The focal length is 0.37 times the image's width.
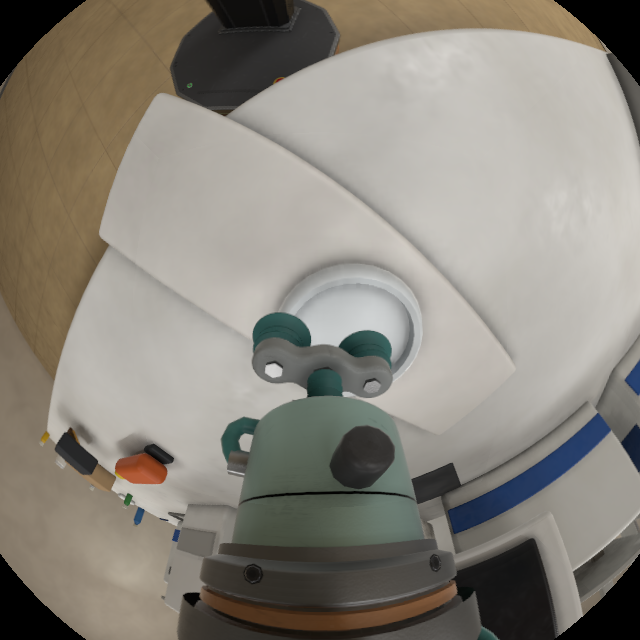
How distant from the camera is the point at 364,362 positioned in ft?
0.368

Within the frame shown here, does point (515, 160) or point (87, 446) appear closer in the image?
point (515, 160)

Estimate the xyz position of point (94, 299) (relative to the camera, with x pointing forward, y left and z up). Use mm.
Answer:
(214, 297, 27)

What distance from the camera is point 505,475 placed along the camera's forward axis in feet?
1.351

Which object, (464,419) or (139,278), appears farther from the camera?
(464,419)

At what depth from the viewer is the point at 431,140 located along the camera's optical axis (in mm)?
147

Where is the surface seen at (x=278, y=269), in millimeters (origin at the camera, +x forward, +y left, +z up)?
(187, 33, 40)

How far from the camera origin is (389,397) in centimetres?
25.6

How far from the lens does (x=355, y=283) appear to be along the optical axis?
18.4cm

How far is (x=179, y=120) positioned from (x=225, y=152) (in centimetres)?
5.8

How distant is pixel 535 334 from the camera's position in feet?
0.787

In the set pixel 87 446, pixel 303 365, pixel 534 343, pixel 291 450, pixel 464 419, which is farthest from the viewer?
pixel 87 446

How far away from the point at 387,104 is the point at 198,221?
185mm

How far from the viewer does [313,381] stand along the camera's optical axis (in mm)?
100

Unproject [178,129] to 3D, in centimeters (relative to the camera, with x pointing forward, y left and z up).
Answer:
(12.5, 11.5, 15.4)

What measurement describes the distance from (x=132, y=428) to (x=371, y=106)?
2.033 feet

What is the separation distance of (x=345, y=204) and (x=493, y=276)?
0.573ft

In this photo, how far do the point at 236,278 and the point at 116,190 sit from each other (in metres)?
0.157

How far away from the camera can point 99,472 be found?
0.520 meters

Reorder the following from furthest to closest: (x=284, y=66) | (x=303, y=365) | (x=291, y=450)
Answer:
(x=284, y=66), (x=303, y=365), (x=291, y=450)

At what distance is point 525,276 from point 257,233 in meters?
0.289

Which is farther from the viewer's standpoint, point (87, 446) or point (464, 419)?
point (87, 446)

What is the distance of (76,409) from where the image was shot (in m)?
0.352
